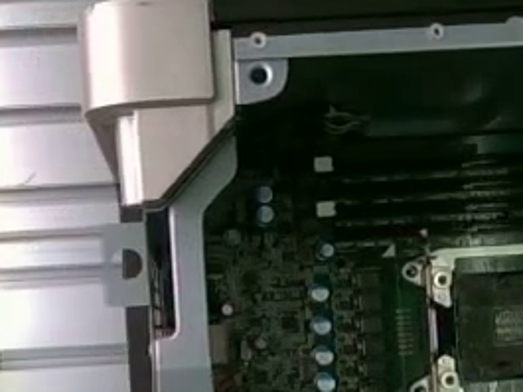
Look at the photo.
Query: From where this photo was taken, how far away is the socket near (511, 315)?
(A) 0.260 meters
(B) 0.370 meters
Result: (B) 0.370 meters
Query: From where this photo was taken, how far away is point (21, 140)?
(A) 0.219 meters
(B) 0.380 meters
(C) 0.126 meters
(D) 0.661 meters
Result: (B) 0.380 meters
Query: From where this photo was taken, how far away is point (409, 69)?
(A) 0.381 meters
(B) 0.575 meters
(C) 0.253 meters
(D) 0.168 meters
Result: (C) 0.253 meters
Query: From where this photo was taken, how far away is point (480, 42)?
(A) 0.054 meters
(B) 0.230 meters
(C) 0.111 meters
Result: (B) 0.230 meters
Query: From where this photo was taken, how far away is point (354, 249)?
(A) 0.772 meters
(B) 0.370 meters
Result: (B) 0.370 meters
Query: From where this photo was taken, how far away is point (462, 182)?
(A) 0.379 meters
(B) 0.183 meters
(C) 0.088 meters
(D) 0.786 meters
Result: (A) 0.379 meters
